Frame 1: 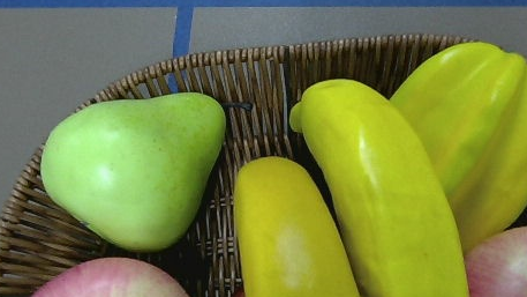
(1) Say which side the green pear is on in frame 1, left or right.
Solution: Left.
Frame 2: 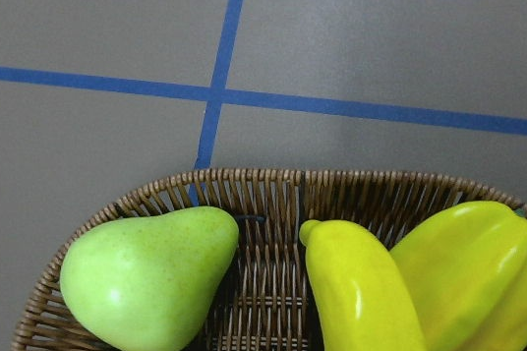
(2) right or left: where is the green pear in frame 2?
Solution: Left.
